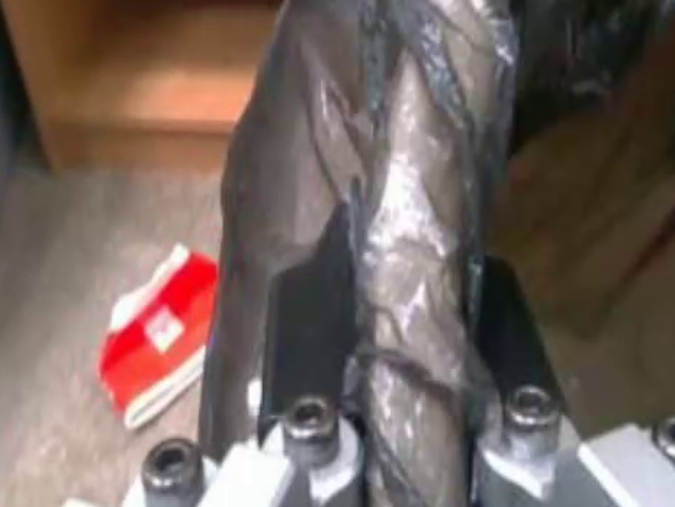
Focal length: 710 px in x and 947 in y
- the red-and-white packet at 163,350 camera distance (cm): 67.7
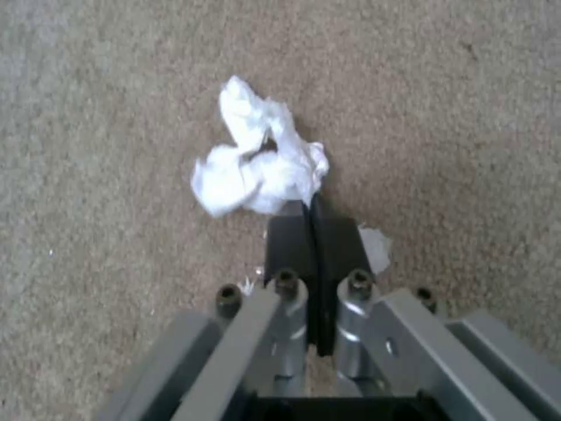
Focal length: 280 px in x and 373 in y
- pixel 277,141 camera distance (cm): 13.2
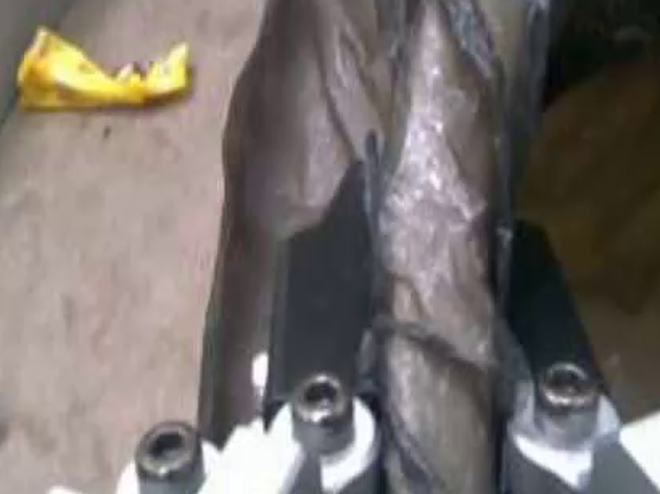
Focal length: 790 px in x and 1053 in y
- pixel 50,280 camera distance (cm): 75.7
